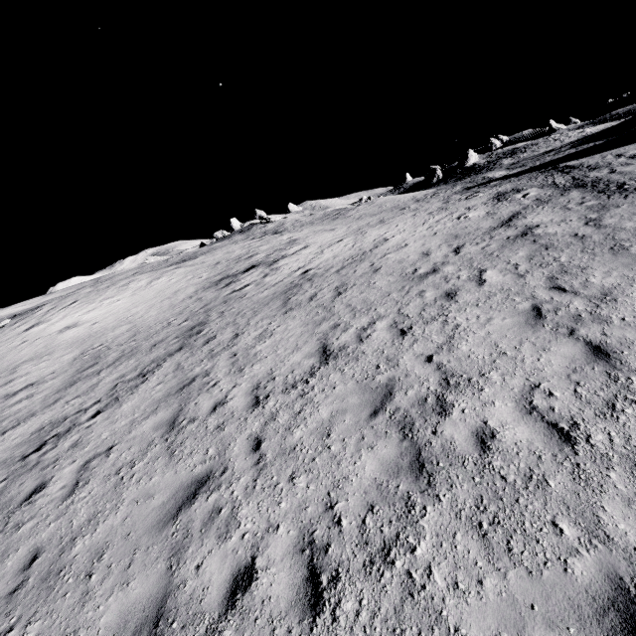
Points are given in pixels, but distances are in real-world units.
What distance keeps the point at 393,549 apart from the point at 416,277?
884cm

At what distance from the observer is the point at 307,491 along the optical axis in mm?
5121

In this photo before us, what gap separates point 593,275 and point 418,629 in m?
8.94

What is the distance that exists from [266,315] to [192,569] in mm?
8459

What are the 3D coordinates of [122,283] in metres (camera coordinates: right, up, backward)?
(-12.85, 2.26, -20.92)

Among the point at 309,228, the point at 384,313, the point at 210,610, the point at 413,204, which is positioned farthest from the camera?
the point at 309,228

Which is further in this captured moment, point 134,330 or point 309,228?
point 309,228

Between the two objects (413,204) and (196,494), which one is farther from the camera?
(413,204)

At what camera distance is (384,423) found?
5902 mm

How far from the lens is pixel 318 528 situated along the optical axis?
4562 mm

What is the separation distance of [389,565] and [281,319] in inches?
329

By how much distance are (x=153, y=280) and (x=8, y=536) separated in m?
16.9

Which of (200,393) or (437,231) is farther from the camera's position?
(437,231)

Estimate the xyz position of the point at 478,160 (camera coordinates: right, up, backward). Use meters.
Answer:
(31.94, 31.34, -63.28)

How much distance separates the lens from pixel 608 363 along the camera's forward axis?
5.67 m

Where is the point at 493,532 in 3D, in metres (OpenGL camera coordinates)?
(2.17, -2.64, -3.93)

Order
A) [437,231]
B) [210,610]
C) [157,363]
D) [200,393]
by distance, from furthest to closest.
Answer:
[437,231] → [157,363] → [200,393] → [210,610]

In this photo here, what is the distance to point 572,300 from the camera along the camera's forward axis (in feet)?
24.8

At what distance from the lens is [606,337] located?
6.23 meters

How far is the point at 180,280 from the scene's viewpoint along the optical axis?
784 inches

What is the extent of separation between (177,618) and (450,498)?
3.89 meters

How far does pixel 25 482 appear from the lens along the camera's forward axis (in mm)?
7340

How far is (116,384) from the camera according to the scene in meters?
10.5
